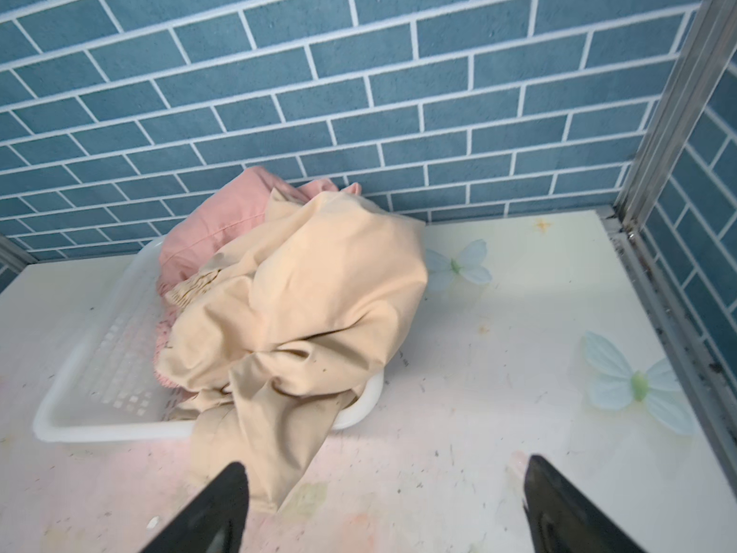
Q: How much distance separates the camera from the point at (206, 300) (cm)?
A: 31.3 cm, roughly.
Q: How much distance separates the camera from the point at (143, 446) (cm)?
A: 39.5 cm, roughly.
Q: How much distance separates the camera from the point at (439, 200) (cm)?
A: 51.7 cm, roughly.
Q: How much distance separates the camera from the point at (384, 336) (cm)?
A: 26.4 cm, roughly.
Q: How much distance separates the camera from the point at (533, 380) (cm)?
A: 33.9 cm, roughly.
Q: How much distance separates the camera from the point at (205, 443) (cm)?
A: 25.3 cm, roughly.
